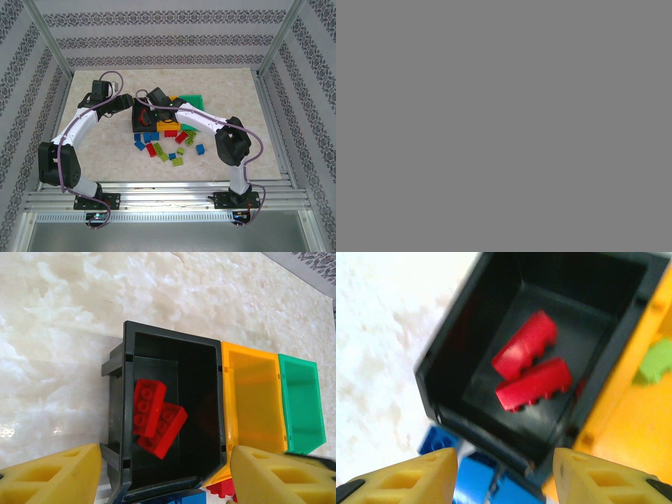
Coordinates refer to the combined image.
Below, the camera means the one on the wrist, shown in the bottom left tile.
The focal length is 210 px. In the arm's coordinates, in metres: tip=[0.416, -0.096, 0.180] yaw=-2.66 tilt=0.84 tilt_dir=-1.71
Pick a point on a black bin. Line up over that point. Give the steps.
Black bin: at (125, 383)
Spot straight below the gripper: (85, 434)
Error right in the image ≈ 0.012 m
Error up in the image ≈ 0.046 m
Image right, in the arm's axes = (cos(yaw), sin(yaw)) = (cos(-2.66), sin(-2.66)) = (-0.886, -0.463)
Image up, in the arm's axes = (-sin(yaw), cos(yaw)) = (0.463, -0.886)
Move = error right · image right + error up · image up = 0.012 · (-0.886, -0.463) + 0.046 · (0.463, -0.886) = (0.011, -0.046) m
Target = tip + move = (0.416, -0.096) + (0.011, -0.046) = (0.427, -0.142) m
Distance to move = √(0.011² + (-0.046)²) = 0.047 m
Lined up before the move (within 0.02 m)? 0.047 ≥ 0.02, so no
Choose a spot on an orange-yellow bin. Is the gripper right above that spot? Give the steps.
Orange-yellow bin: at (252, 399)
Spot straight below the gripper: (85, 434)
Error right in the image ≈ 0.242 m
Error up in the image ≈ 0.051 m
Image right, in the arm's axes = (cos(yaw), sin(yaw)) = (cos(-2.66), sin(-2.66)) = (-0.886, -0.463)
Image up, in the arm's axes = (-sin(yaw), cos(yaw)) = (0.463, -0.886)
Move = error right · image right + error up · image up = 0.242 · (-0.886, -0.463) + 0.051 · (0.463, -0.886) = (-0.191, -0.157) m
Target = tip + move = (0.416, -0.096) + (-0.191, -0.157) = (0.225, -0.253) m
Distance to move = √((-0.191)² + (-0.157)²) = 0.247 m
Lined up (within 0.02 m)? 0.247 ≥ 0.02, so no
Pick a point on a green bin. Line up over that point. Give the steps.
Green bin: at (299, 404)
Spot straight below the gripper: (85, 434)
Error right in the image ≈ 0.362 m
Error up in the image ≈ 0.047 m
Image right, in the arm's axes = (cos(yaw), sin(yaw)) = (cos(-2.66), sin(-2.66)) = (-0.886, -0.463)
Image up, in the arm's axes = (-sin(yaw), cos(yaw)) = (0.463, -0.886)
Move = error right · image right + error up · image up = 0.362 · (-0.886, -0.463) + 0.047 · (0.463, -0.886) = (-0.299, -0.209) m
Target = tip + move = (0.416, -0.096) + (-0.299, -0.209) = (0.117, -0.305) m
Distance to move = √((-0.299)² + (-0.209)²) = 0.365 m
Lined up before the move (within 0.02 m)? 0.365 ≥ 0.02, so no
